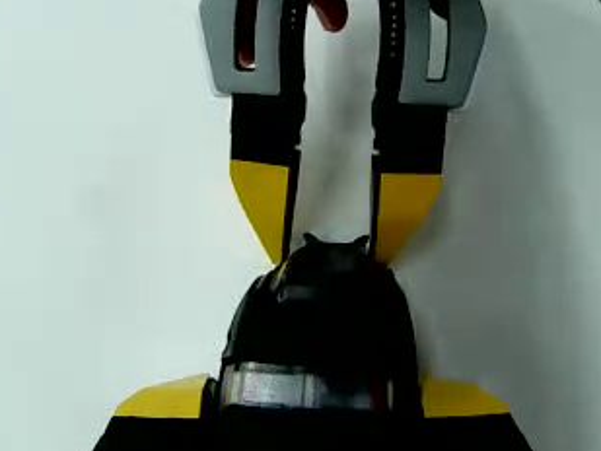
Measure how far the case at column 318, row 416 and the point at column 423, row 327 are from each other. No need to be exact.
0.10 meters.
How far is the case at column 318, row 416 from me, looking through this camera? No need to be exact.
0.08 meters.
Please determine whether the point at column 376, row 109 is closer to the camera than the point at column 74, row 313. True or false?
True.
